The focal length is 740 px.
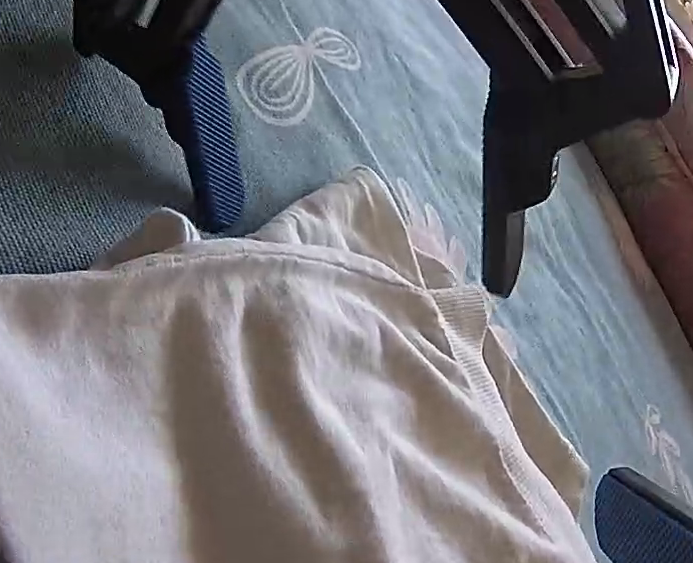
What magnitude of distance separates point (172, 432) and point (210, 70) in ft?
0.335

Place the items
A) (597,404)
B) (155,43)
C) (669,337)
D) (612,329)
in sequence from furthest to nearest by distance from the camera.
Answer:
(669,337) > (612,329) > (597,404) > (155,43)

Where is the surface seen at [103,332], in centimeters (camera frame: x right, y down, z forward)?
(-4.7, 1.0, 13.9)

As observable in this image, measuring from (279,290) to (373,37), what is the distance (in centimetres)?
28.6

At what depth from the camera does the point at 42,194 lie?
0.169 meters

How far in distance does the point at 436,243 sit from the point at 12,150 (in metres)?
0.224

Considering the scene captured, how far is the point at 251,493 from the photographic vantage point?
15.1 centimetres

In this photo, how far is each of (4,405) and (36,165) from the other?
81mm

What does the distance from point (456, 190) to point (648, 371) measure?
304 mm

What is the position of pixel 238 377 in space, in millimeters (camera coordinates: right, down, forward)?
(-24, 21, 163)

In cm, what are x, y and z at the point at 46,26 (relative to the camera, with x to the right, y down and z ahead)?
(-8.8, -7.5, 19.8)

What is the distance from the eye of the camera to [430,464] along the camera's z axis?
0.211 meters

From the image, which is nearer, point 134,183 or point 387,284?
point 134,183

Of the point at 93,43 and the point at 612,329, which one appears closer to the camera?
the point at 93,43

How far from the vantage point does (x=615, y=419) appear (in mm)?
458

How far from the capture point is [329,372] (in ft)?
0.628

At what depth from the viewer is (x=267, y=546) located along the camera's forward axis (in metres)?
0.147

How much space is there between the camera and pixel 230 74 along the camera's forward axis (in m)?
0.267

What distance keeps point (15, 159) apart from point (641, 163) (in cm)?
94.1

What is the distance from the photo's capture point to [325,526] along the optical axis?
0.521 ft

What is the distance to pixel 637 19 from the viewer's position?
0.135m

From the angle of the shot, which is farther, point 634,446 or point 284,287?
point 634,446

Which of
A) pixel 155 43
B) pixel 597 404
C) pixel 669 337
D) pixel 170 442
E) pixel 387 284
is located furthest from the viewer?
pixel 669 337
